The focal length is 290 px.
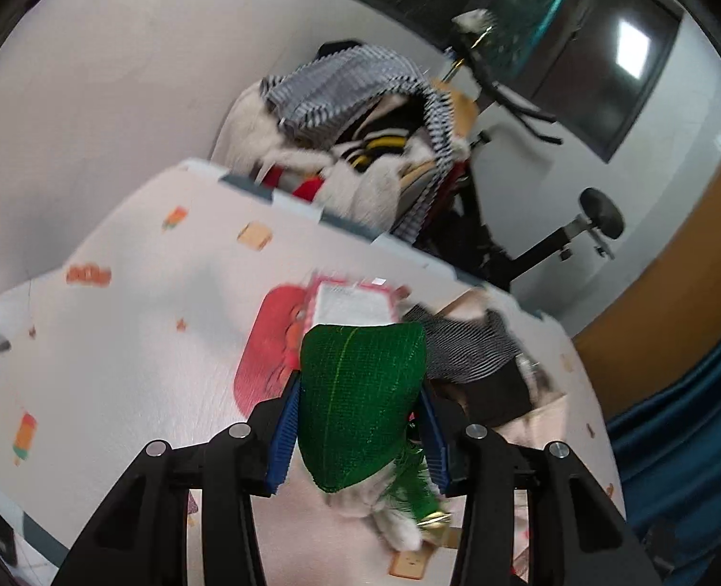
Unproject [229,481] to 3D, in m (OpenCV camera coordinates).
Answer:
(-0.031, 0.044, 0.053)

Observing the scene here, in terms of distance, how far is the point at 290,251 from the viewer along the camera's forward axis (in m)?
0.38

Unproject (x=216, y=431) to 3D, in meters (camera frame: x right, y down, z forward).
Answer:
(-0.117, 0.112, 0.198)

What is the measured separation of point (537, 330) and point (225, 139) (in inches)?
36.77

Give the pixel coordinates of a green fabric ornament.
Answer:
(354, 364)

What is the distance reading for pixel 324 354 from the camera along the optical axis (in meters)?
0.11

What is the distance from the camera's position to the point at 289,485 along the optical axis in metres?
0.19

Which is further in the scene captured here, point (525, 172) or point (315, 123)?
point (525, 172)

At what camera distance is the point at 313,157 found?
67.1 cm

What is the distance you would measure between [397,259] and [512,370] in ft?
0.95

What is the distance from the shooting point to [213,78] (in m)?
0.60

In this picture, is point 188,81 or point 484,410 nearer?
point 484,410

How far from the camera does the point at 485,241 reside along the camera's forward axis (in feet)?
2.87

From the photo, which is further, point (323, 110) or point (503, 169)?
point (503, 169)

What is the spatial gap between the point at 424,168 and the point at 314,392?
1.976 ft

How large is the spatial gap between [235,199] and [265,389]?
299mm

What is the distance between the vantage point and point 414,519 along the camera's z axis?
176mm

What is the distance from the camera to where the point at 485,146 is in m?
1.16
